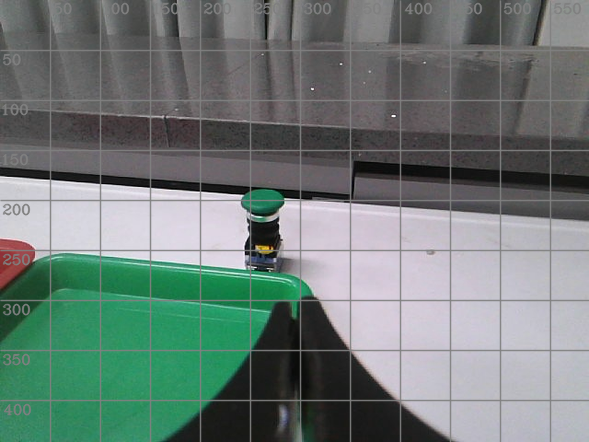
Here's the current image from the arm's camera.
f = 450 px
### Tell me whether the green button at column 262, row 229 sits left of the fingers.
yes

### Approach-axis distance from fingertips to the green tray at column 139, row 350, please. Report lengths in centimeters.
18.5 cm

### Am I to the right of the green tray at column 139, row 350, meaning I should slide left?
yes

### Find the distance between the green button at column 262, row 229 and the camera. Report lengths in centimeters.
39.7 cm

